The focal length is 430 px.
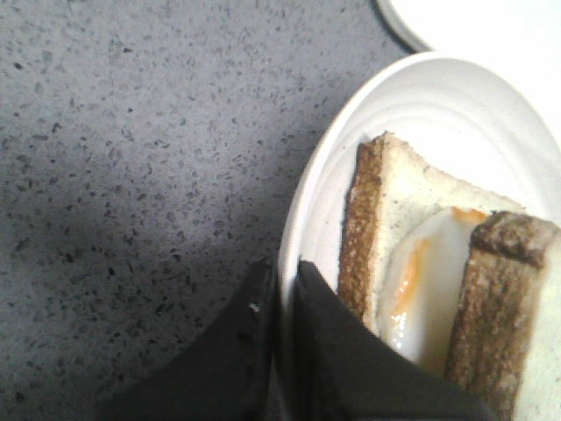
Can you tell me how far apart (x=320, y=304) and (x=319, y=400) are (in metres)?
0.027

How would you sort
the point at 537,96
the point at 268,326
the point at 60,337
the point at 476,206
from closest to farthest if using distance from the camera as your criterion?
the point at 268,326 → the point at 60,337 → the point at 476,206 → the point at 537,96

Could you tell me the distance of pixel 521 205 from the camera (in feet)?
0.704

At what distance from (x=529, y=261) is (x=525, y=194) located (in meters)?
0.106

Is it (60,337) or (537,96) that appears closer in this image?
(60,337)

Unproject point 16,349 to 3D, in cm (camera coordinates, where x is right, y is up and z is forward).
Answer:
(-7.3, -4.4, 11.9)

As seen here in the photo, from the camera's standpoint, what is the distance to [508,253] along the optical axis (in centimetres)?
12.6

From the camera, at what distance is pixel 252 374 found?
0.067 m

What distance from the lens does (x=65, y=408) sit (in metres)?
0.123

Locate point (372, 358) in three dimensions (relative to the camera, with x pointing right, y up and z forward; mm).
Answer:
(15, -28, 73)

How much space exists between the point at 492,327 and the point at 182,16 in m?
0.148

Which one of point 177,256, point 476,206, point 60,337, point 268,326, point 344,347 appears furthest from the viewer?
point 476,206

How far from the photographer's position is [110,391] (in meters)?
0.130

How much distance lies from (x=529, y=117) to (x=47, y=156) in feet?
0.649

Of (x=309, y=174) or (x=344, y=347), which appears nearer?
(x=344, y=347)

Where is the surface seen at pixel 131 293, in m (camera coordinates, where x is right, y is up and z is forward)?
(-0.048, -0.032, 0.137)

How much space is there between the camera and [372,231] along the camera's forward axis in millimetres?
156

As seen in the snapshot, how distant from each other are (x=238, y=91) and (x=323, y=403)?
12.8 centimetres

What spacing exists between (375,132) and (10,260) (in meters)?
0.135

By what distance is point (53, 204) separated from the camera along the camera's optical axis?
0.129 meters

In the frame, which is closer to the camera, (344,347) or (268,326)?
(344,347)

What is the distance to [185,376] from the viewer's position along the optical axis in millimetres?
66

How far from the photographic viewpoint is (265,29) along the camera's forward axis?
0.182 metres
